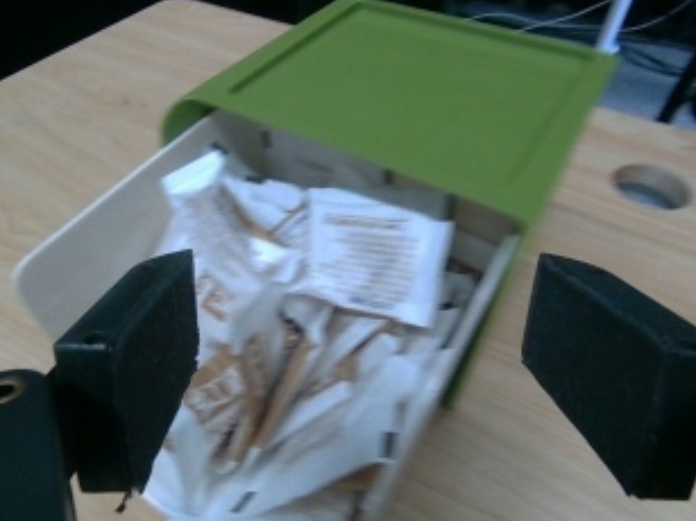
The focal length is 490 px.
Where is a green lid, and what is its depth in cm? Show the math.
Position in the image: (452, 98)
Endpoints: (242, 61), (573, 141)
Apparent size = sqrt((573 - 242)^2 + (141 - 61)^2) = 341 px
Physical size: about 13.7 cm
Distance from the camera = focal length * physical size / apparent size = 490 * 13.7 / 341 = 19.7 cm
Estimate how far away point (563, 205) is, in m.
0.332
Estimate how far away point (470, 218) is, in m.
0.174
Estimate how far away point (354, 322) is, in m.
0.187
